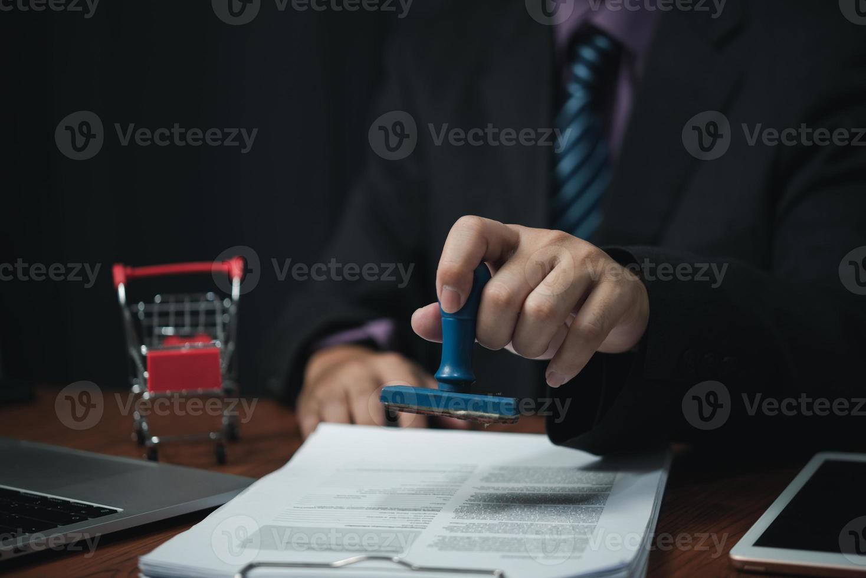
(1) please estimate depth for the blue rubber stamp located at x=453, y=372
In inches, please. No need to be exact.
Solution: 22 inches.
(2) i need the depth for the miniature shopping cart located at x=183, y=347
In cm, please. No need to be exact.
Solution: 67 centimetres.
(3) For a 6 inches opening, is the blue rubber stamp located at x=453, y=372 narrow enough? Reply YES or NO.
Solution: YES.
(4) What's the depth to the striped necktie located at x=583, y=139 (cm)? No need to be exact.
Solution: 92 centimetres.
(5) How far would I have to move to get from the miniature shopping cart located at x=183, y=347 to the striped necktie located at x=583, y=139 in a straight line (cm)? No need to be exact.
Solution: 40 centimetres.
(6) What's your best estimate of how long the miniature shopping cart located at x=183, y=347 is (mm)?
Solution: 106 millimetres.
